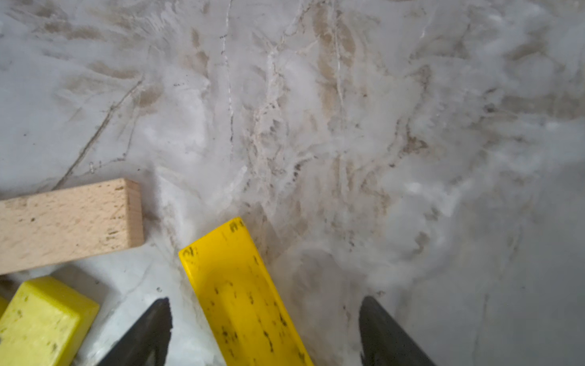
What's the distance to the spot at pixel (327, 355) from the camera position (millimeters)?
Around 127 millimeters.
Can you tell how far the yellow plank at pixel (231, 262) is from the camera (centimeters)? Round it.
The depth is 11 centimeters.
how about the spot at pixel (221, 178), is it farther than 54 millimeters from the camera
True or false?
True.
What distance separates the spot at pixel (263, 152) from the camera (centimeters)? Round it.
It's about 13 centimeters away.
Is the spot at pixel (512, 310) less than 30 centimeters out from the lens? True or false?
True.
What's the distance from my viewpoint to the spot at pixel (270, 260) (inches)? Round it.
5 inches or so.
